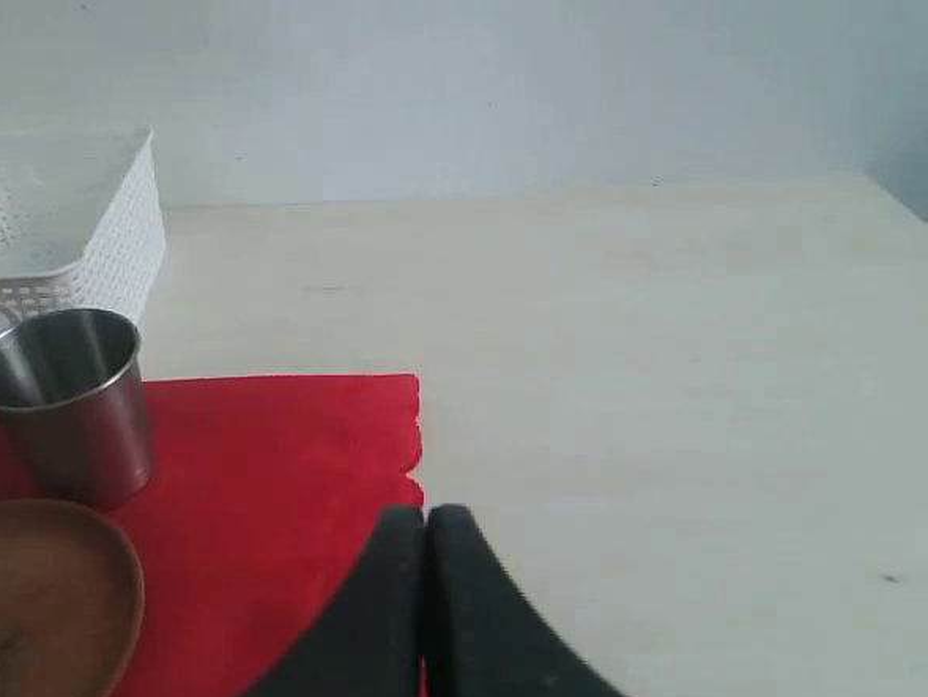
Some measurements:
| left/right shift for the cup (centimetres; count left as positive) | 18.8 |
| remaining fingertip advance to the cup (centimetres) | 27.8 |
